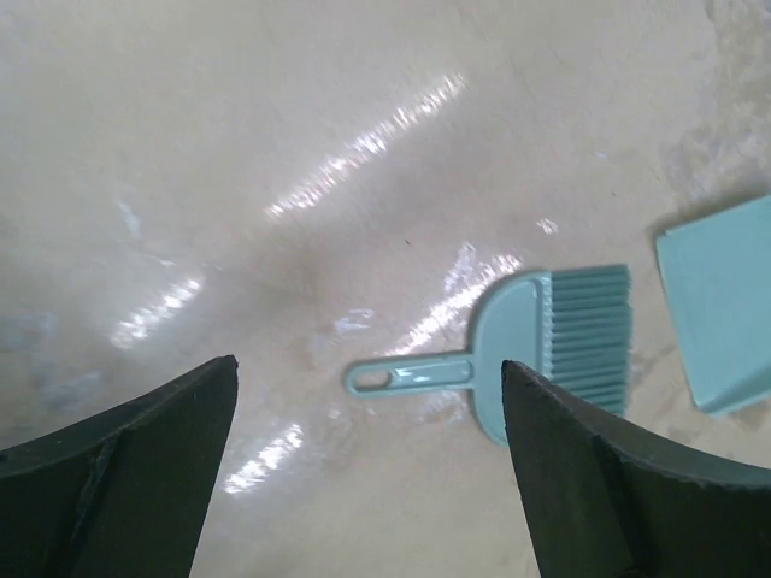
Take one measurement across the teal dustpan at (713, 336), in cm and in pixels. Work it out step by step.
True span ≈ 14.9 cm
Opposite edges: (713, 214), (713, 414)
Span in pixels = 414 - 214 = 200 px
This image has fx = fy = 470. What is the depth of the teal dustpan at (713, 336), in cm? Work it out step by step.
Distance = focal length * true span / span in pixels = 470 * 14.9 / 200 = 35.0 cm
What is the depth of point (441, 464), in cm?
30.6
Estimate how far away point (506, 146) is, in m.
0.29
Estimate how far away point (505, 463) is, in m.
0.32
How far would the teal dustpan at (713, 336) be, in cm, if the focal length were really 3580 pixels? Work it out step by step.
Distance = focal length * true span / span in pixels = 3580 * 14.9 / 200 = 266.7 cm
